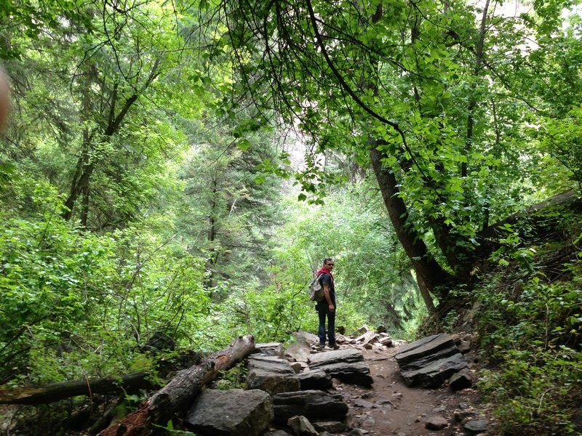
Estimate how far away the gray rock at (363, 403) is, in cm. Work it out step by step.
Opposite edges: (354, 401), (375, 406)
Real span ≈ 33.9 cm
Span in the image = sqrt((375 - 354)^2 + (406 - 401)^2) = 22 px
Focal length ≈ 390 px
Distance = focal length * real span / span in the image = 390 * 33.9 / 22 = 601.0 cm
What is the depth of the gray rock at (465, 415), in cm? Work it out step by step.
Opposite edges: (453, 417), (474, 413)
Real span ≈ 26.0 cm
Span in the image = sqrt((474 - 453)^2 + (417 - 413)^2) = 21 px
Distance = focal length * real span / span in the image = 390 * 26.0 / 21 = 482.9 cm
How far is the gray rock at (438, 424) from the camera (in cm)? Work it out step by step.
Opposite edges: (425, 423), (448, 423)
Real span ≈ 28.9 cm
Span in the image = 448 - 425 = 23 px
Distance = focal length * real span / span in the image = 390 * 28.9 / 23 = 490.0 cm
